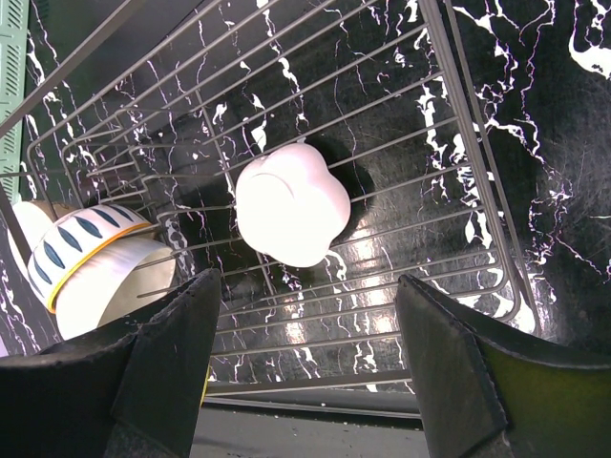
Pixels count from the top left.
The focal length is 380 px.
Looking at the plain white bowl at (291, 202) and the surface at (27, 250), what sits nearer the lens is the plain white bowl at (291, 202).
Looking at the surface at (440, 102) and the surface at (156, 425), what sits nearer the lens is the surface at (156, 425).
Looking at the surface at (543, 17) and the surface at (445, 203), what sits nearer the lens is the surface at (543, 17).
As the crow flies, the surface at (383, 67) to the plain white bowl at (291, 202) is 0.120 m.
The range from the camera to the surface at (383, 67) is 0.271 m.
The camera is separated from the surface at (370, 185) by 0.298 m.
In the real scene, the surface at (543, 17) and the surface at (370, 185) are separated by 0.151 m, point to point.
